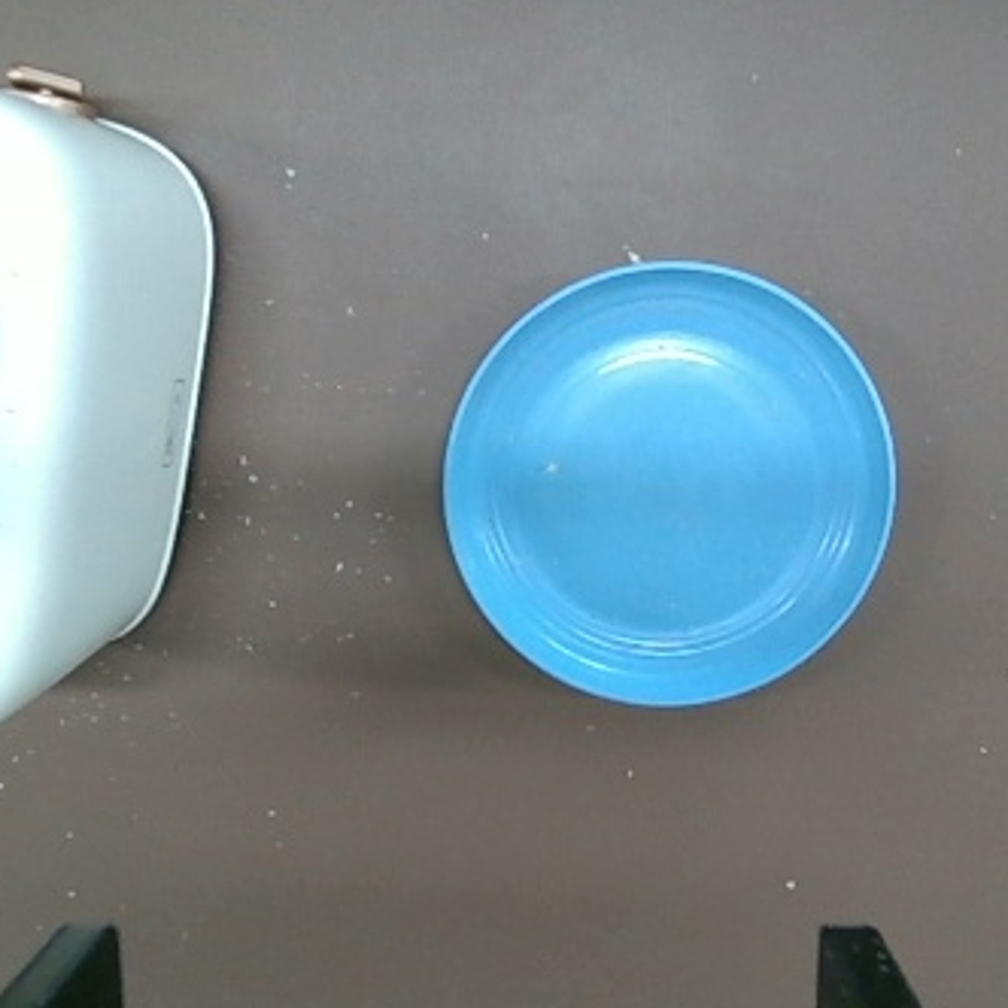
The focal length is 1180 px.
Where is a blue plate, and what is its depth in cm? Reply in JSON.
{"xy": [669, 484], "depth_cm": 53.3}
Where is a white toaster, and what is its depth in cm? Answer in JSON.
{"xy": [83, 344], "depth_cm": 38.0}
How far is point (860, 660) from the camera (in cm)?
55.8
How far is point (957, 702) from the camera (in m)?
0.562
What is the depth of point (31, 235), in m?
0.362
